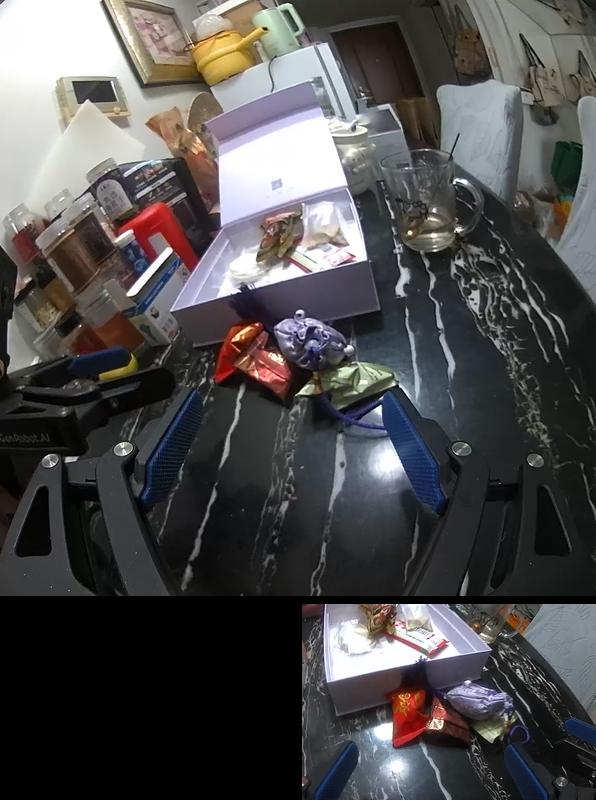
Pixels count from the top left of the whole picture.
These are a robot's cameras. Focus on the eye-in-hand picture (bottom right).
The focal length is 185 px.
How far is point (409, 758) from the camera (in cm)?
19.3
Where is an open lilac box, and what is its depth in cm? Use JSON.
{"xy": [455, 628], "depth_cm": 32.3}
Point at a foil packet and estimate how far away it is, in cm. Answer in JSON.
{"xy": [449, 724], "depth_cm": 20.1}
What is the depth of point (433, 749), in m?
0.205
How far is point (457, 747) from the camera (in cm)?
21.1
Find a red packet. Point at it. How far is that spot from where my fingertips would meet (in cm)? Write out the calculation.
Where the fingertips would meet: pixel (429, 737), depth ≈ 13.1 cm
Red packet: pixel (407, 715), depth ≈ 19.6 cm
Forward = object depth - fingertip depth = 19.6 - 13.1 = 6.5 cm
Right of the fingertips ≈ -2.3 cm
Down from the fingertips ≈ -0.7 cm
Total distance = sqrt(forward^2 + right^2 + down^2) = sqrt(6.5^2 + (-2.3)^2 + (-0.7)^2) = 6.9 cm
